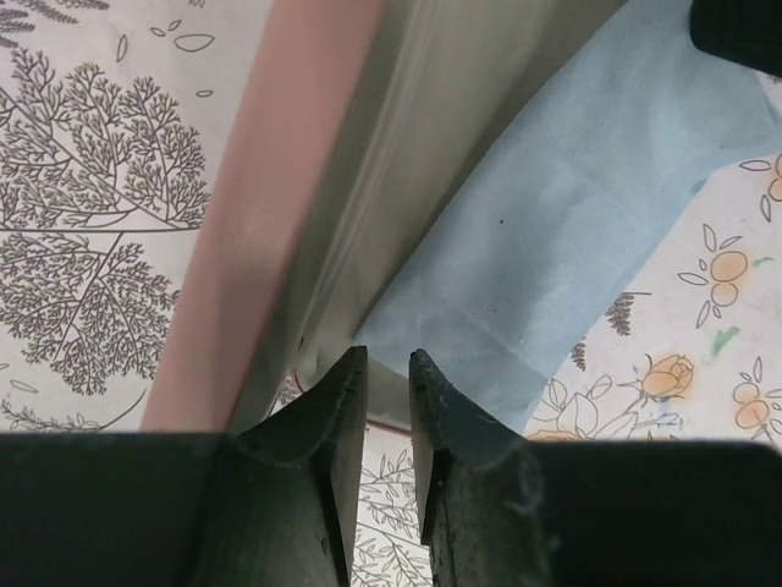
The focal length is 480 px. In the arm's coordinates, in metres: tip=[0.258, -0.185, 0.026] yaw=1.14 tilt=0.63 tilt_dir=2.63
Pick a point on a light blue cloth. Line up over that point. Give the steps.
Light blue cloth: at (571, 201)
Going straight down, the gripper lands at: (384, 345)
Offset right in the image ~ 0.058 m
Offset up in the image ~ 0.049 m
Image right, in the arm's axes = (cos(yaw), sin(yaw)) = (cos(1.14), sin(1.14)) = (0.418, 0.909)
Image up, in the arm's axes = (-sin(yaw), cos(yaw)) = (-0.909, 0.418)
Move = offset right * image right + offset up * image up = 0.058 * (0.418, 0.909) + 0.049 * (-0.909, 0.418) = (-0.020, 0.073) m
Target = tip + move = (0.258, -0.185) + (-0.020, 0.073) = (0.238, -0.112) m
Length of the move = sqrt((-0.020)**2 + 0.073**2) = 0.076 m
Lined up before the move (within 0.02 m)? 0.076 >= 0.02, so no
